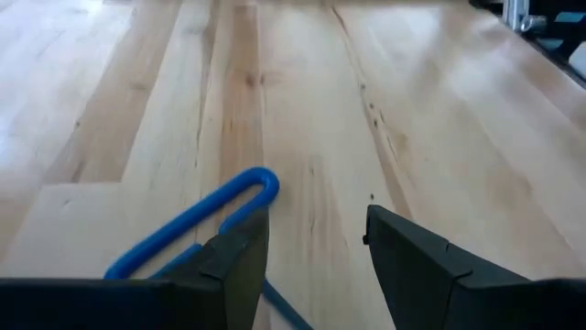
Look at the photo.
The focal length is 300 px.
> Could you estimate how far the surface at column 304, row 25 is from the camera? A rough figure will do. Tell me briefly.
From where the picture was taken, the surface at column 304, row 25 is about 33cm away.
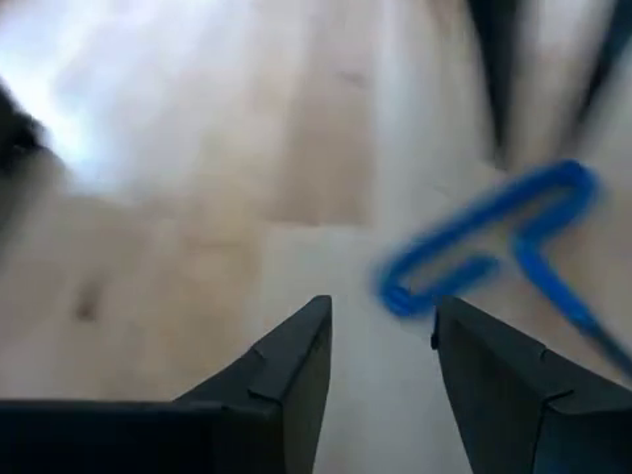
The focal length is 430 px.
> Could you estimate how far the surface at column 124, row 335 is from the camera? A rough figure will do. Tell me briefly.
From where the picture was taken, the surface at column 124, row 335 is about 17cm away.
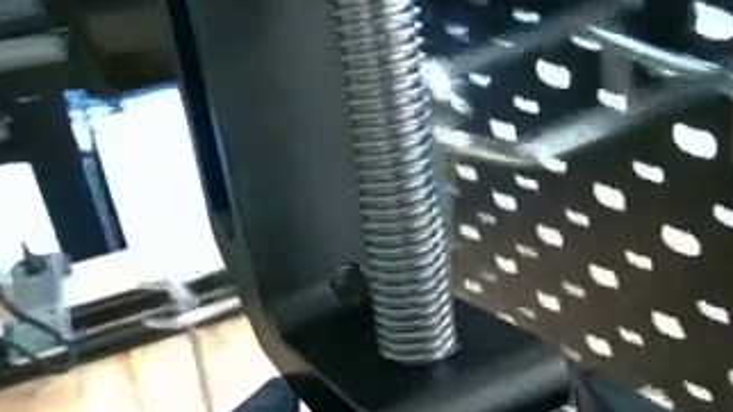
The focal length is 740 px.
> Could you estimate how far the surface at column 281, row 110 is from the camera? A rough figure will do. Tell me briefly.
From where the picture was taken, the surface at column 281, row 110 is about 10cm away.
